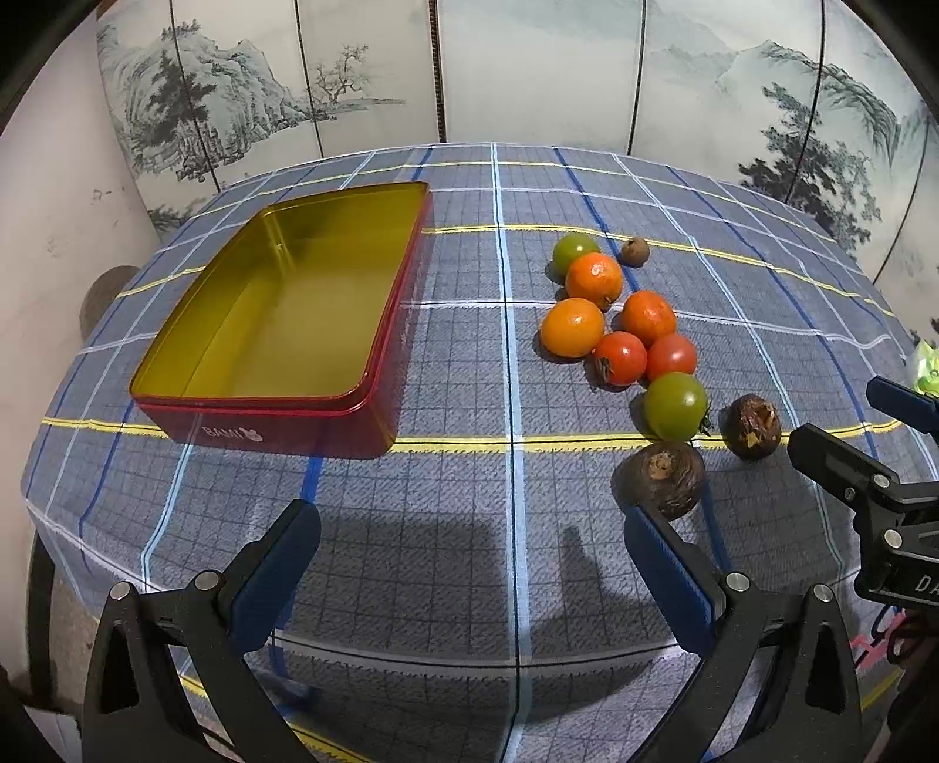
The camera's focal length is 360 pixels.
As seen in the frame, should the orange at (572, 327) be carried up or down to reach the dark brown fruit at (666, 475)?
down

Can you tell me if the orange at (572, 327) is narrow enough for a gripper that opens to 0.53 in? (yes/no)
no

In which horizontal direction must the green tomato at (676, 398) be translated to be centred in the frame?
left

Hey, how would you shift the green tomato at (676, 398) so it ends up where the dark brown fruit at (666, 475) is? Use the camera's left/right, up/down and forward/back.
left: 0.5 in, down: 1.3 in, back: 0.6 in

